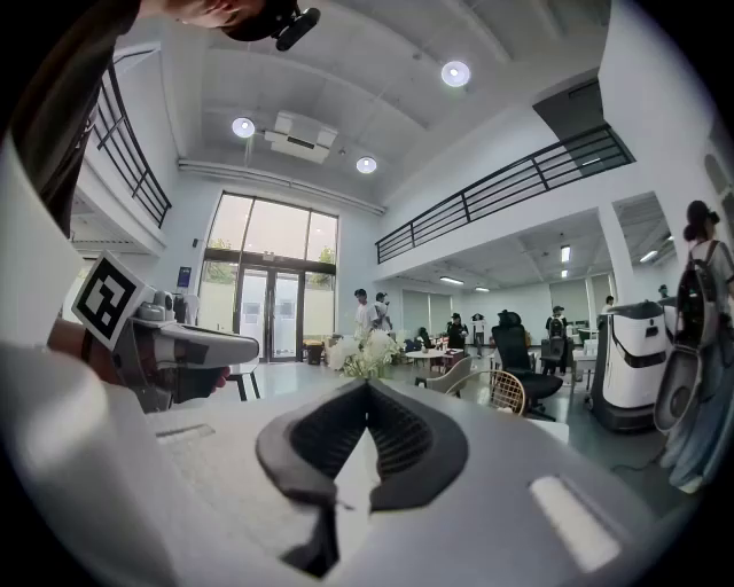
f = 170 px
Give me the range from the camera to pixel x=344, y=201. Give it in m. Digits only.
4.88

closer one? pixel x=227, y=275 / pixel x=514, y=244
pixel x=514, y=244

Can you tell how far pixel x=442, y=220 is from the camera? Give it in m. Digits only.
3.56

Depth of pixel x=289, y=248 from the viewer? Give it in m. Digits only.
4.39

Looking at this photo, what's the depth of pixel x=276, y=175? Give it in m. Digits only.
3.70

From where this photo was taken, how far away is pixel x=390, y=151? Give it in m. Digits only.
4.11

